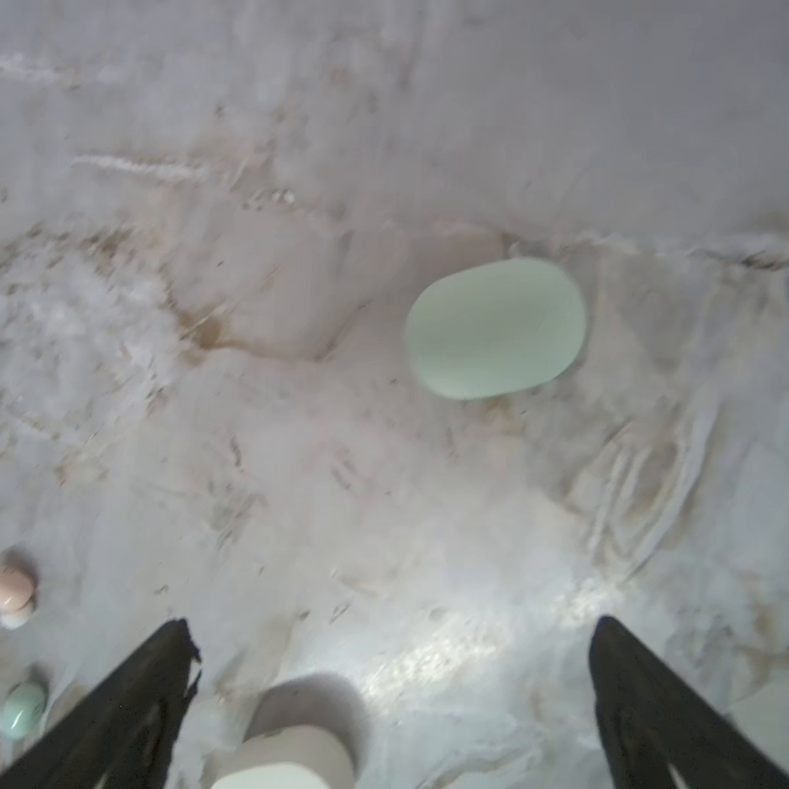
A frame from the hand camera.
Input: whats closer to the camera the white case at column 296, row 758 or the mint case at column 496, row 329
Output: The mint case sits closer.
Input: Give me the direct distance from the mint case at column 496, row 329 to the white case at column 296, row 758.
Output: I get 16.9 centimeters.
